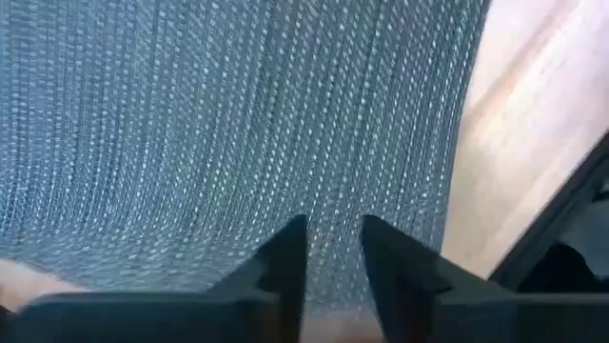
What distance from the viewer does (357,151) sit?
0.20 metres

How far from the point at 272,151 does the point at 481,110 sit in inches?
5.37

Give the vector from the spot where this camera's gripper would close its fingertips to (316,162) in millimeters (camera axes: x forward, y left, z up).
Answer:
(96, 4, 27)

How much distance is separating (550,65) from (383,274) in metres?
0.19

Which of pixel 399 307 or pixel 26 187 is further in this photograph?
pixel 26 187

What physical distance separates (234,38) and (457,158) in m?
0.16

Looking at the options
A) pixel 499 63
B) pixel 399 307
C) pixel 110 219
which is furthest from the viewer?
pixel 110 219

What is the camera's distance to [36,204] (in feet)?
0.79

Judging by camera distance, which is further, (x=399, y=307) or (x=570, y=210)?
(x=570, y=210)

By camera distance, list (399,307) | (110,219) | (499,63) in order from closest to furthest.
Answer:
(399,307) < (499,63) < (110,219)

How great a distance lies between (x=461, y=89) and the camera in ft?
0.63

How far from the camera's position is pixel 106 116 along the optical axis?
0.22m

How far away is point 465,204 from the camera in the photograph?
206 mm

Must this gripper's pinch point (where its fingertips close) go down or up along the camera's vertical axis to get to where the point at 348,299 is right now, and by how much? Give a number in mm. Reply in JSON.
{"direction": "down", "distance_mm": 70}

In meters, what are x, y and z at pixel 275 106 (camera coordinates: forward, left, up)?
(0.202, 0.021, 0.045)

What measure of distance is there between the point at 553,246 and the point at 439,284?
0.20 m

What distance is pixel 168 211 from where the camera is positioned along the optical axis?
0.756 ft

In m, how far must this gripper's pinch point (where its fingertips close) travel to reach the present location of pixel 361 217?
0.10

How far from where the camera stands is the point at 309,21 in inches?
7.53

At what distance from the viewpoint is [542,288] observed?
20.8 centimetres

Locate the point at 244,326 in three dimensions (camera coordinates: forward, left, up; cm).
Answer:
(3.6, 0.7, -1.8)

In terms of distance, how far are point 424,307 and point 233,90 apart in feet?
0.58

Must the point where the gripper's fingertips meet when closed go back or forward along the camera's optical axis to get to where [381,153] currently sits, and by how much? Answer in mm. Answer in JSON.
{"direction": "forward", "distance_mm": 92}

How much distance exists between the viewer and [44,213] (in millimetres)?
240

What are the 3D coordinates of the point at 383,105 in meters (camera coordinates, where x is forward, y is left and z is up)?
(0.196, -0.049, 0.044)

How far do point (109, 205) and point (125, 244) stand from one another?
1.26 inches

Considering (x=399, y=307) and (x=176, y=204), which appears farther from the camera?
(x=176, y=204)
